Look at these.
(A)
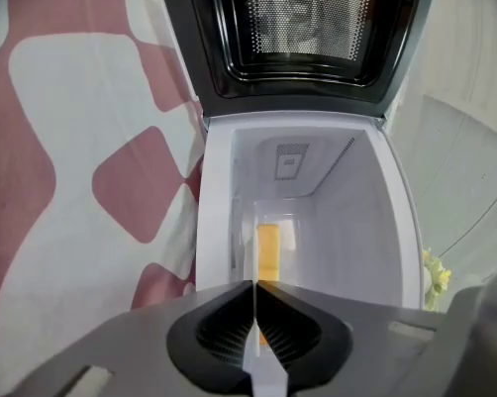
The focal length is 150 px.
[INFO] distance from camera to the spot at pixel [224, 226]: 13.6cm
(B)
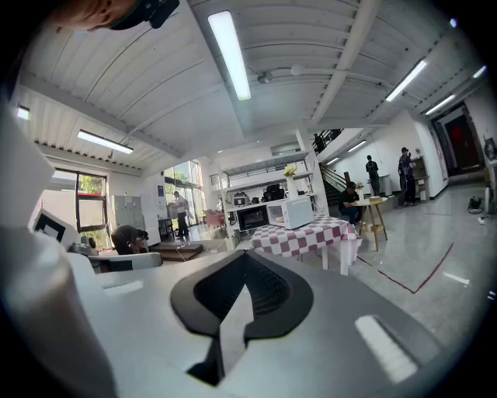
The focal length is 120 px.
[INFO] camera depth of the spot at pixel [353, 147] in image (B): 336.7cm
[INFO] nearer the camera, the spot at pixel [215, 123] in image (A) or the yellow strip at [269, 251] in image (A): the yellow strip at [269, 251] in image (A)
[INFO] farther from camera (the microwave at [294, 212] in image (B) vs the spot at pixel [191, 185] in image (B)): the spot at pixel [191, 185] in image (B)
